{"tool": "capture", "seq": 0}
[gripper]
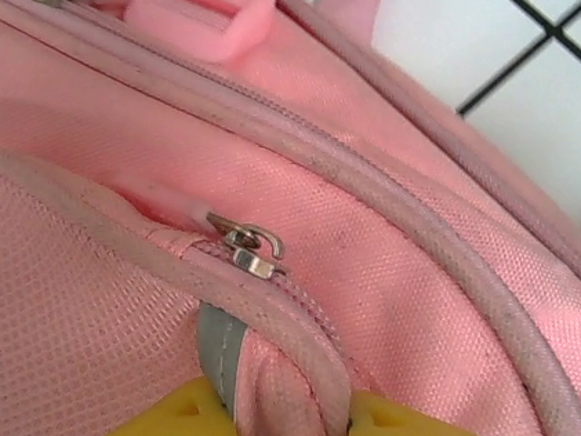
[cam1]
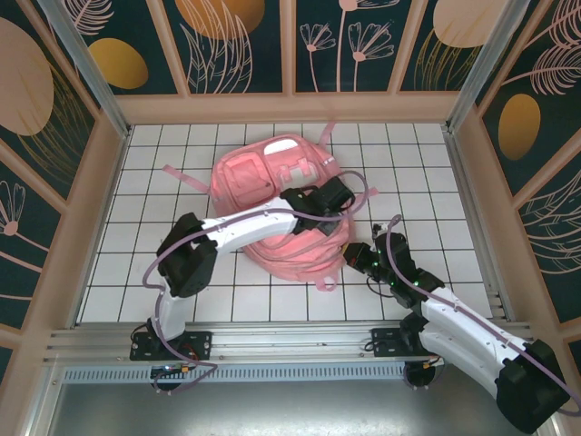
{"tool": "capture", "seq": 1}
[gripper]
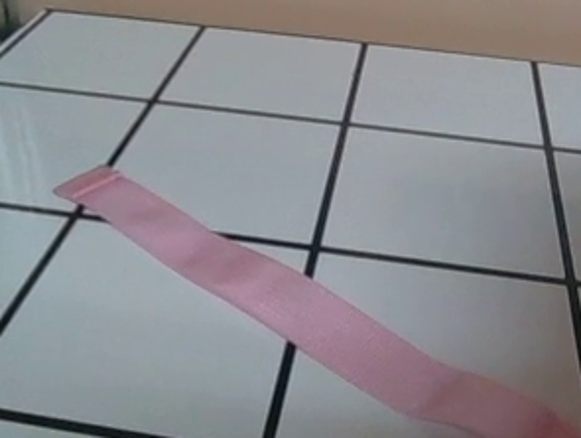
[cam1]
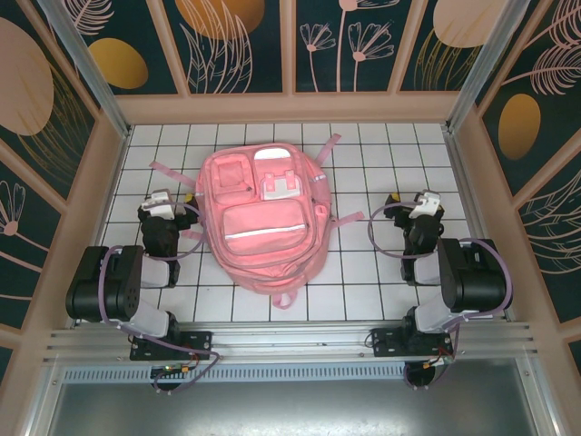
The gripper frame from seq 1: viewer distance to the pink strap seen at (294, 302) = 11 in.
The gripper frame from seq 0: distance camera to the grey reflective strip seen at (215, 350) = 3 in.
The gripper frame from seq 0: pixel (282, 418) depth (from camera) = 3 in.
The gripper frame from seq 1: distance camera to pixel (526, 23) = 18 in.
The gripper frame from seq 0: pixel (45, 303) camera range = 3 in.
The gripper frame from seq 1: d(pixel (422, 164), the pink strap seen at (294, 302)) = 4 in.
